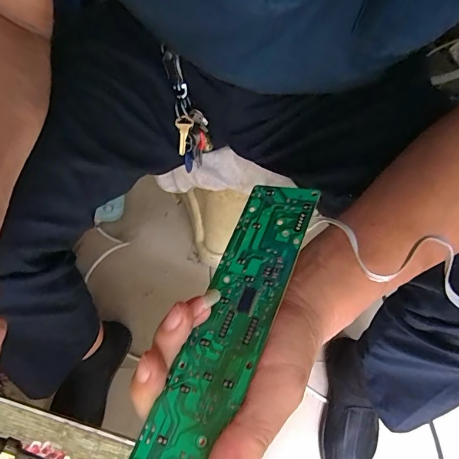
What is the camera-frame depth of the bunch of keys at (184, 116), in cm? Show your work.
Opposite edges: (165, 46), (187, 172)
Real size across the view ~ 15.8 cm
Apparent size = sqrt((187 - 165)**2 + (172 - 46)**2) = 128 px
Focal length ~ 390 px
Distance from the camera = focal length * real size / apparent size = 390 * 15.8 / 128 = 48.1 cm
